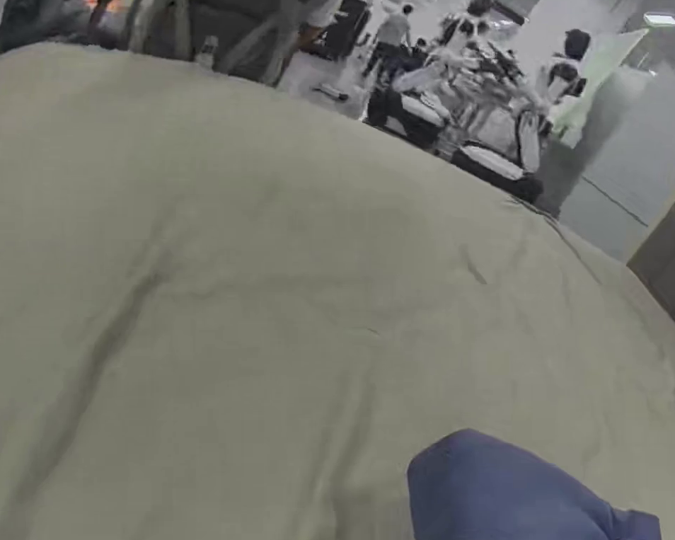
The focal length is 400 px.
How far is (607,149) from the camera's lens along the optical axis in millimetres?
2596

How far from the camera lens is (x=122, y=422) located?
0.183 meters

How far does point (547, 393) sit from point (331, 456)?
238 millimetres

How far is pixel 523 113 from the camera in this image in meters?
2.709

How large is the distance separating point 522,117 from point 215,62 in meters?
2.458

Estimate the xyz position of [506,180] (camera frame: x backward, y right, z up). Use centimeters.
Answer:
(-275.2, 117.4, 70.1)

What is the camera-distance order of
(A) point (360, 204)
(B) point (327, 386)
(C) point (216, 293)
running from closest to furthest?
(B) point (327, 386)
(C) point (216, 293)
(A) point (360, 204)

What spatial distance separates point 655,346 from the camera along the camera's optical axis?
0.593m

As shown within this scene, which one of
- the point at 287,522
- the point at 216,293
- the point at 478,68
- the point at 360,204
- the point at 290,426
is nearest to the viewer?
the point at 287,522

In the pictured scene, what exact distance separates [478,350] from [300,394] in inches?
7.37

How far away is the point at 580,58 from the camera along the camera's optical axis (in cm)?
243.6

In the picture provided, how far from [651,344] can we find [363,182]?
1.979 ft

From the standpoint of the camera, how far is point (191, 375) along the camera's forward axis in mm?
223

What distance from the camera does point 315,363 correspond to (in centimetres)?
26.4

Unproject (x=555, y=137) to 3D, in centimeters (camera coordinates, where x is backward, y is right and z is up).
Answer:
(-315.9, 180.5, 128.2)

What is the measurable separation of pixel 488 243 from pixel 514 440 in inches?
16.13

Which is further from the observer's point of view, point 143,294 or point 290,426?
point 143,294

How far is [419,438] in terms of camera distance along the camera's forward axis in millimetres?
237

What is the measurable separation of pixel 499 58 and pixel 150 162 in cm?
268.3

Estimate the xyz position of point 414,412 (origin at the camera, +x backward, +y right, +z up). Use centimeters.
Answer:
(-25.5, 4.9, -9.5)

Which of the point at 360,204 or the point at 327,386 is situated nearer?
the point at 327,386

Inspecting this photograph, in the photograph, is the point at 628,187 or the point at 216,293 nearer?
the point at 216,293

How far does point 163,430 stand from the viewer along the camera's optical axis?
7.38 inches
